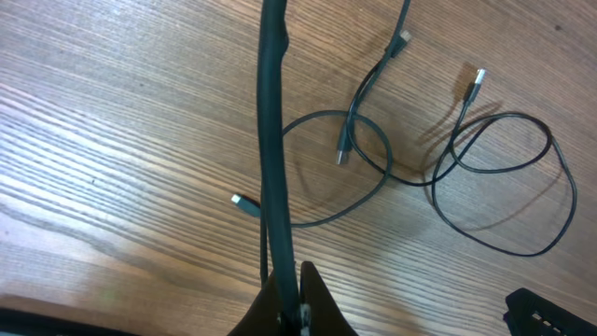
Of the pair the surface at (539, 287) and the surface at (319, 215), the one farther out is the surface at (539, 287).
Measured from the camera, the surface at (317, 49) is 0.251 meters away.
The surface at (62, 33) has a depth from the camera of 0.227 meters.
